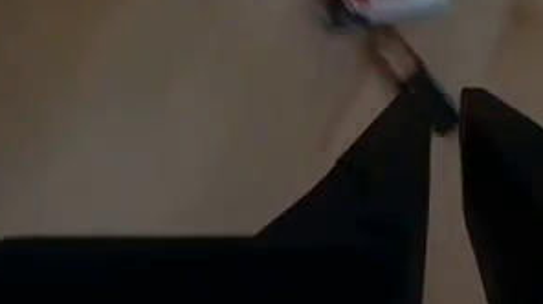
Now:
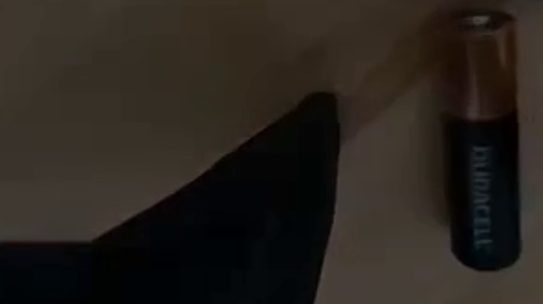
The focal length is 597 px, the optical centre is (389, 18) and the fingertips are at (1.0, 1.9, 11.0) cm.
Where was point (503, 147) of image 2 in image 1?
[422, 84]
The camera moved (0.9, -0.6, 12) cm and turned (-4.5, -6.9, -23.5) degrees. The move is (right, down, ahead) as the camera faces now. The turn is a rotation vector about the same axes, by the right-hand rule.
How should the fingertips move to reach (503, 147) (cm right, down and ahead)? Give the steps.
In image 1: (422, 84)
Lens distortion: small
Corrected for the turn = (422, 84) rotated by (4.5, 6.9, 23.5) degrees = (473, 61)
Parallax in y = 61 - 147 = -86 px
Pixels from centre = 61 - 18 = 43 px
Depth = (focal length * move down - pixels from centre * move ahead) / parallax = (597 * (-0.6) - 43 * 12) / (-86) = (-358.2 - 516) / (-86) = -874.2 / (-86) = 10.2 cm
Right of the camera = (x - centre x) * depth / focal length = (503 - 389) * 10.2 / 597 = 1.9 cm
Down from the camera = (y - centre y) * depth / focal length = (147 - 18) * 10.2 / 597 = 2.2 cm
From the fingertips = (right, down, depth) - fingertips = (1.9, 2.2, 10.2) - (1.0, 1.9, 11.0) = (0.9, 0.3, -0.8) cm
Between the fingers? yes
